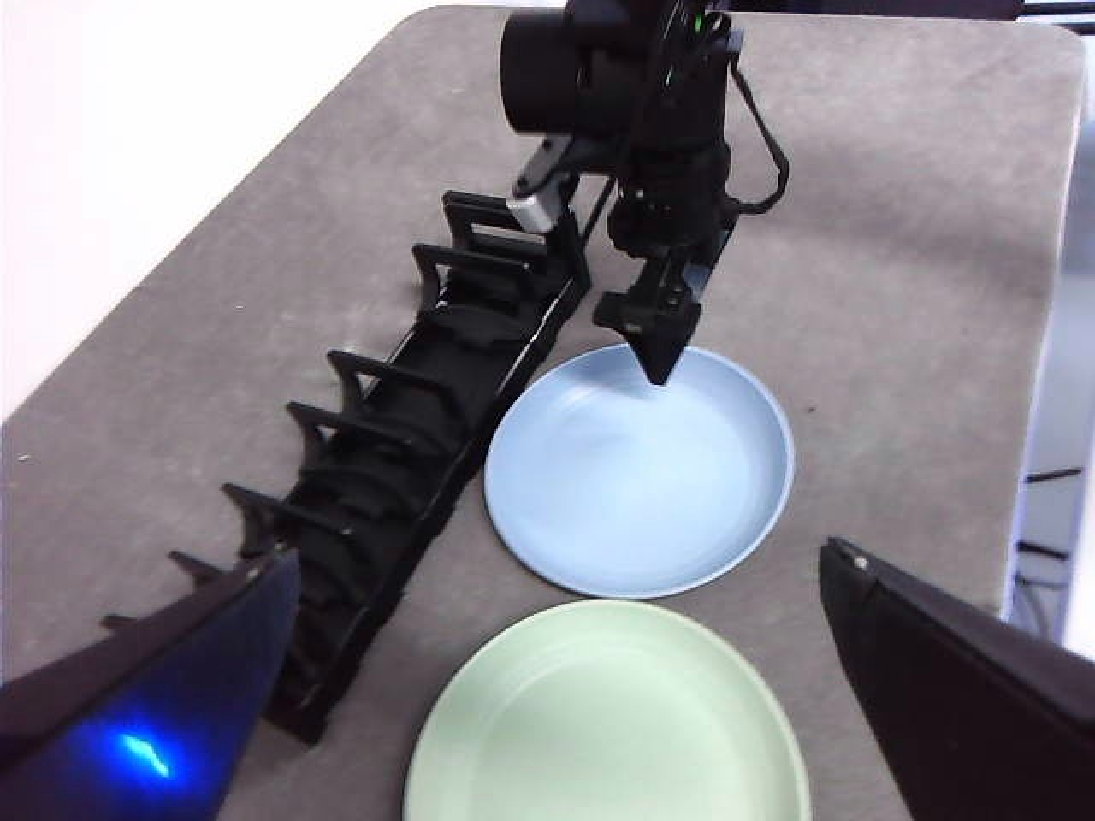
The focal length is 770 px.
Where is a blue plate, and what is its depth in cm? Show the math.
Location: (633, 488)
Edge pixels: (485, 472), (793, 472)
Apparent size = 793 − 485 = 308 px
Actual size ≈ 20.4 cm
Depth = focal length × actual size ÷ apparent size = 770 × 20.4 ÷ 308 = 51.0 cm
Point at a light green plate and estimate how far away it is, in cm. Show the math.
Location: (603, 710)
Edge pixels: (433, 710), (781, 710)
Apparent size = 781 − 433 = 348 px
Actual size ≈ 18.7 cm
Depth = focal length × actual size ÷ apparent size = 770 × 18.7 ÷ 348 = 41.4 cm
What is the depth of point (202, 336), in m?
0.71
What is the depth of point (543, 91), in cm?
39.5
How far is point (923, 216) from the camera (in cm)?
61.4
